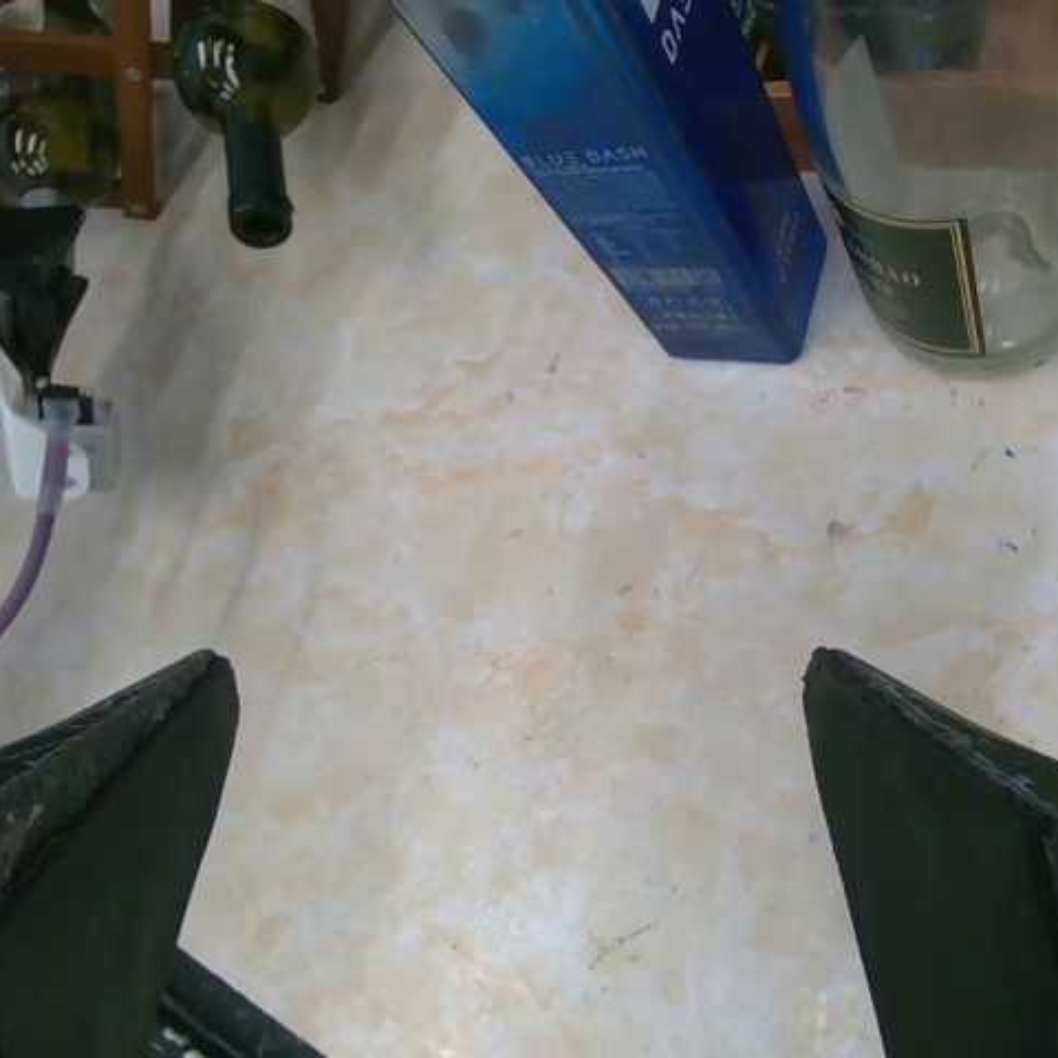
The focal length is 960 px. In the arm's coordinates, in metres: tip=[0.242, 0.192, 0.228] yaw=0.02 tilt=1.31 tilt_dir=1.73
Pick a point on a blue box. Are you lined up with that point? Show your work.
Blue box: at (611, 87)
Going straight down, the gripper lands at: (826, 818)
Gap right in the picture ≈ 0.002 m
Gap up in the picture ≈ 0.166 m
Picture right, in the arm's axes = (cos(yaw), sin(yaw)) = (cos(0.02), sin(0.02)) = (1.000, 0.020)
Picture up, in the arm's axes = (-sin(yaw), cos(yaw)) = (-0.020, 1.000)
Move = gap right * picture right + gap up * picture up = 0.002 * (1.000, 0.020) + 0.166 * (-0.020, 1.000) = (-0.001, 0.166) m
Target = tip + move = (0.242, 0.192) + (-0.001, 0.166) = (0.241, 0.358) m
Distance to move = sqrt((-0.001)^2 + 0.166^2) = 0.166 m
Lined up (within 0.02 m)? 0.166 >= 0.02, so no
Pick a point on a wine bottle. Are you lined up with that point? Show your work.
Wine bottle: at (243, 42)
Going straight down, the gripper lands at: (826, 818)
Gap right in the picture ≈ -0.216 m
Gap up in the picture ≈ 0.370 m
Picture right, in the arm's axes = (cos(yaw), sin(yaw)) = (cos(0.02), sin(0.02)) = (1.000, 0.020)
Picture up, in the arm's axes = (-sin(yaw), cos(yaw)) = (-0.020, 1.000)
Move = gap right * picture right + gap up * picture up = -0.216 * (1.000, 0.020) + 0.370 * (-0.020, 1.000) = (-0.223, 0.366) m
Target = tip + move = (0.242, 0.192) + (-0.223, 0.366) = (0.019, 0.558) m
Distance to move = sqrt((-0.223)^2 + 0.366^2) = 0.429 m
Lined up (within 0.02 m)? 0.429 >= 0.02, so no
